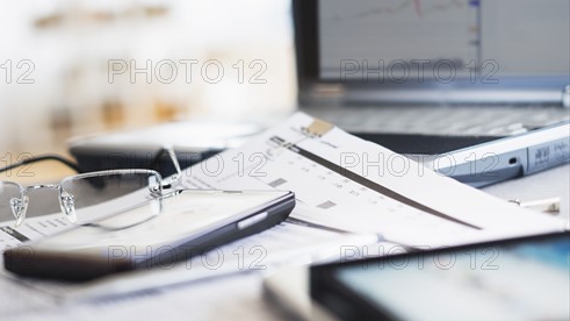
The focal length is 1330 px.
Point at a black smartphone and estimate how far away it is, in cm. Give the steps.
Pixel: (150, 234)
Endpoints: (6, 266), (294, 199)
Span in the image = sqrt((294 - 6)^2 + (266 - 199)^2) = 296 px
True span ≈ 13.3 cm
Depth = focal length * true span / span in the image = 1330 * 13.3 / 296 = 59.8 cm
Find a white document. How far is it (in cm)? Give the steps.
Pixel: (366, 190)
Endpoints: (192, 169), (561, 228)
Span in the image = sqrt((561 - 192)^2 + (228 - 169)^2) = 374 px
True span ≈ 18.7 cm
Depth = focal length * true span / span in the image = 1330 * 18.7 / 374 = 66.5 cm
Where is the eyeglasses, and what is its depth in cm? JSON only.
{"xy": [71, 197], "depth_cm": 69.8}
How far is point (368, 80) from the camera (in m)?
0.994
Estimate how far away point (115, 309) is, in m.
0.539
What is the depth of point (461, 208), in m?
0.620
